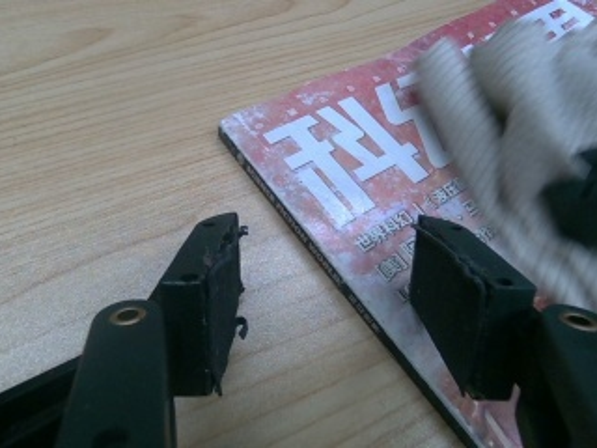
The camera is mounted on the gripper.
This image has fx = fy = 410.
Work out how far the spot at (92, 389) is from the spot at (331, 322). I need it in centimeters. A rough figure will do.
~7 cm
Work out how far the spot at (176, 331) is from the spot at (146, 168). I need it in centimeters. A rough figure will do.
~7 cm
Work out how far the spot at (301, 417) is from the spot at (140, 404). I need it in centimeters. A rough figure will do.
~6 cm
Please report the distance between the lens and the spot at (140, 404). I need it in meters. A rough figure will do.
Estimated at 0.05 m.
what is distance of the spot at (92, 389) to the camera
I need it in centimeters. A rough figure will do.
About 5 cm from the camera.
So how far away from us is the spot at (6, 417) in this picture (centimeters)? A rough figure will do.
I'd say 6 cm.
